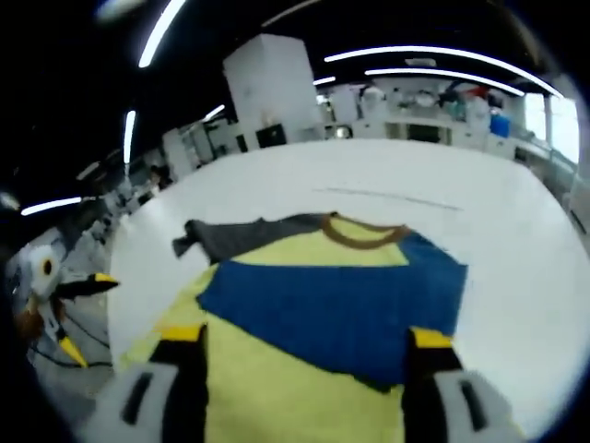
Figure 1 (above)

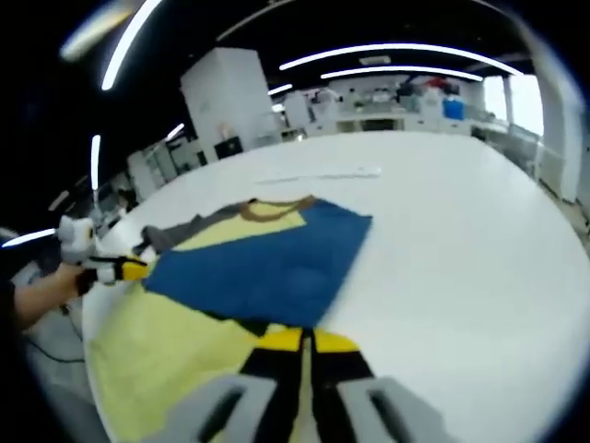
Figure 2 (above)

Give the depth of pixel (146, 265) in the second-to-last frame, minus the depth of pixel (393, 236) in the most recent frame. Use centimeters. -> 17.5 cm
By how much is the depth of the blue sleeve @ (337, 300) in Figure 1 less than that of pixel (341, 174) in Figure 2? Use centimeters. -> 17.3 cm
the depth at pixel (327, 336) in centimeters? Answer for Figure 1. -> 16.4 cm
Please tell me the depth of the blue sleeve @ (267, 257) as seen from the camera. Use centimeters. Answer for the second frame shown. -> 20.5 cm
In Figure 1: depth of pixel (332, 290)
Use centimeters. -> 20.6 cm
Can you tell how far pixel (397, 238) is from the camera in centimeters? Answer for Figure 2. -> 18.6 cm
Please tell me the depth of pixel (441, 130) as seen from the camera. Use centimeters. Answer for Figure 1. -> 198.2 cm
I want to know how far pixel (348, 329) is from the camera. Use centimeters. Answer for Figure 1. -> 16.3 cm
